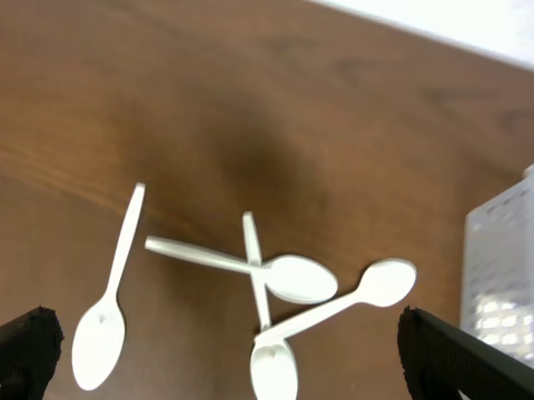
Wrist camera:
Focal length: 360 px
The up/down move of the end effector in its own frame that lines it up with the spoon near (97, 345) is 149 mm down.
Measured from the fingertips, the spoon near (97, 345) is 220 mm away.
